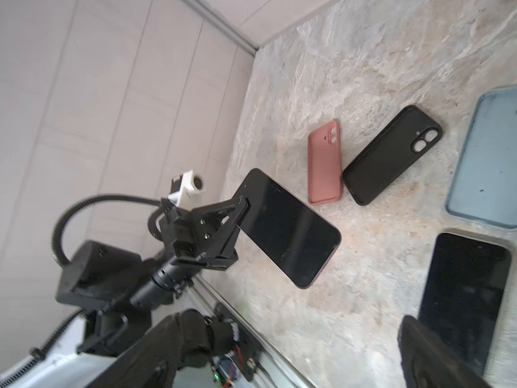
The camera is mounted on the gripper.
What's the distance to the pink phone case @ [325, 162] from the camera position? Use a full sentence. The distance from the camera to the pink phone case @ [325, 162] comes out to 17.9 inches.
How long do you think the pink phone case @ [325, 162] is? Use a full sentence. The span of the pink phone case @ [325, 162] along its longest direction is 6.0 inches.
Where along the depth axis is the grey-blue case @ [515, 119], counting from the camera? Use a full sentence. From the viewpoint of this photo, the grey-blue case @ [515, 119] is 10.4 inches away.
